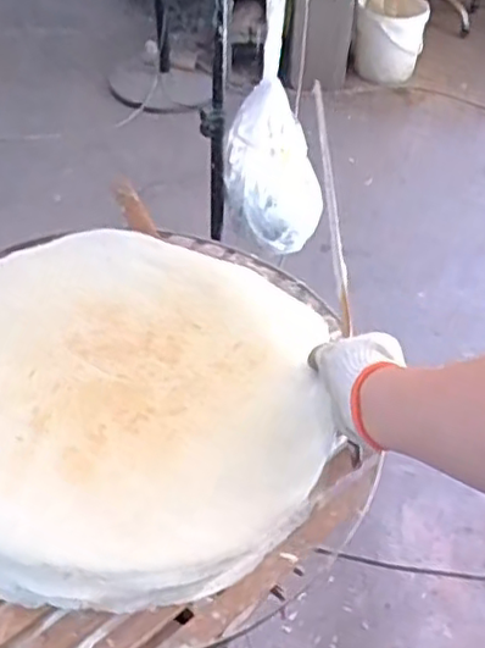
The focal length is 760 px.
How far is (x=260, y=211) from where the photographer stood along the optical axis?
3.226ft

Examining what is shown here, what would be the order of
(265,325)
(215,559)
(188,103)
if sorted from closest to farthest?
(215,559), (265,325), (188,103)

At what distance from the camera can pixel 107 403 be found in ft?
2.241

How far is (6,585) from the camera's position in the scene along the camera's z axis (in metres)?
0.567

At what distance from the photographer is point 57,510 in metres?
0.593

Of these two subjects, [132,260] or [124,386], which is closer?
[124,386]

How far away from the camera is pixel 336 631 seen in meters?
1.392

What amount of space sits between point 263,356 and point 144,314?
12.7 cm

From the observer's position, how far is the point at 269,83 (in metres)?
0.924

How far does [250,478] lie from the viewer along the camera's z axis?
0.637 m

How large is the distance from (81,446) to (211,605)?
0.175 m

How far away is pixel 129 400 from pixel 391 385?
254 millimetres

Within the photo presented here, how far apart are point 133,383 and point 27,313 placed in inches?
5.16

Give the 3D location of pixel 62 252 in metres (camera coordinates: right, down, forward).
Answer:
(-0.183, -0.073, 0.794)

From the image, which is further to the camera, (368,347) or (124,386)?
(124,386)

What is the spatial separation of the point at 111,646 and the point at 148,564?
61 millimetres

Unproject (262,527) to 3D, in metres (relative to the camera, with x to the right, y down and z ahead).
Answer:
(0.016, 0.164, 0.608)

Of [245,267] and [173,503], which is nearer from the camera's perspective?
[173,503]

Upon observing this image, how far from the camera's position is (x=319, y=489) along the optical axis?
644mm

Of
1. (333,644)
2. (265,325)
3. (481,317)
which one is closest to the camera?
(265,325)

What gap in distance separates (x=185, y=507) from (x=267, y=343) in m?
0.193

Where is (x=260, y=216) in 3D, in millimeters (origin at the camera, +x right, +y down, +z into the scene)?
(23, -138, 985)

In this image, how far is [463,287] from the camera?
209.9 cm
